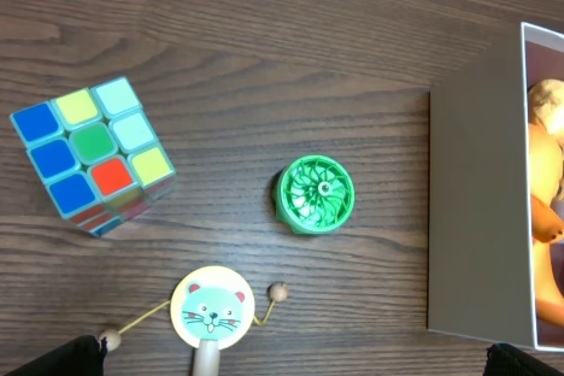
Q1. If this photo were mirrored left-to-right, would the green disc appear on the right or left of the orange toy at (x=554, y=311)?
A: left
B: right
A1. B

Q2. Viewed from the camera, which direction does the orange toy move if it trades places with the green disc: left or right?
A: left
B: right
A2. A

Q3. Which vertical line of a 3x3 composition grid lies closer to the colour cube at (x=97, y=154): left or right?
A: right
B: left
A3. B

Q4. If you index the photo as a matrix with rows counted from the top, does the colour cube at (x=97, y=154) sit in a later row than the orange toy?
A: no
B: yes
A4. A

